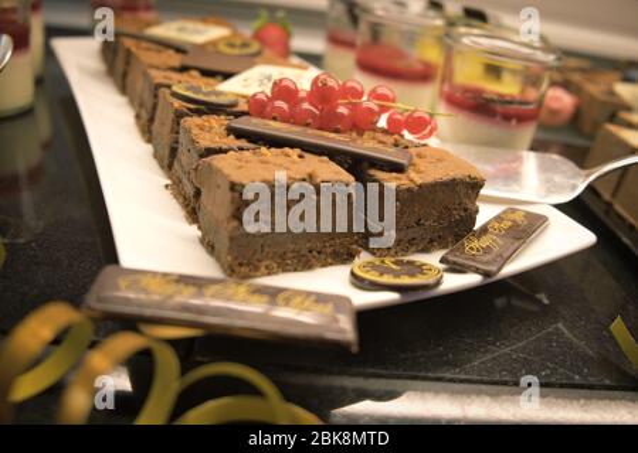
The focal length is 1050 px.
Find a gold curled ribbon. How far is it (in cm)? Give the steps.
Pixel: (112, 358)
Opposite edges: (63, 394), (179, 365)
Size in pixels = sqrt((179 - 63)^2 + (394 - 365)^2) = 120 px
Physical size: about 3.1 cm
Depth = focal length * physical size / size in pixels = 1050 * 3.1 / 120 = 27.1 cm
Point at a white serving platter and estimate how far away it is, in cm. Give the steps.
Pixel: (180, 245)
Opposite edges: (95, 160), (589, 245)
Size in pixels = sqrt((589 - 95)^2 + (245 - 160)^2) = 501 px
Physical size: about 18.1 cm
Depth = focal length * physical size / size in pixels = 1050 * 18.1 / 501 = 37.9 cm
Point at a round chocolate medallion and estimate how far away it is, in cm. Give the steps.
Pixel: (394, 273)
Opposite edges: (350, 272), (441, 275)
Size in pixels = sqrt((441 - 350)^2 + (275 - 272)^2) = 91 px
Physical size: about 2.9 cm
Depth = focal length * physical size / size in pixels = 1050 * 2.9 / 91 = 33.5 cm
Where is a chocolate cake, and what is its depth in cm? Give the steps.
Pixel: (268, 242)
Opposite edges: (197, 183), (357, 252)
Size in pixels = sqrt((357 - 197)^2 + (252 - 183)^2) = 174 px
Physical size: about 5.7 cm
Depth = focal length * physical size / size in pixels = 1050 * 5.7 / 174 = 34.4 cm
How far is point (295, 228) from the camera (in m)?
0.342
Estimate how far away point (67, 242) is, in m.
0.370
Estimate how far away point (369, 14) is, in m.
0.513
